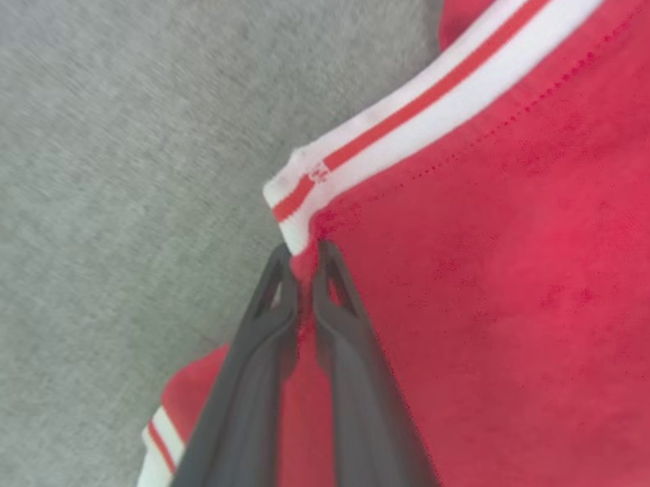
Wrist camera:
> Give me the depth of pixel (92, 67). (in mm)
Approx. 120 millimetres.
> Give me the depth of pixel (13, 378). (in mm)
Approx. 132 millimetres.
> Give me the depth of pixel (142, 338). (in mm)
Approx. 127 millimetres.
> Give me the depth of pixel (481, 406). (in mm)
Approx. 114 millimetres.
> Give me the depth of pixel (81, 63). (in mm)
Approx. 120 millimetres.
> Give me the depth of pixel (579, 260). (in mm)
Approx. 114 millimetres.
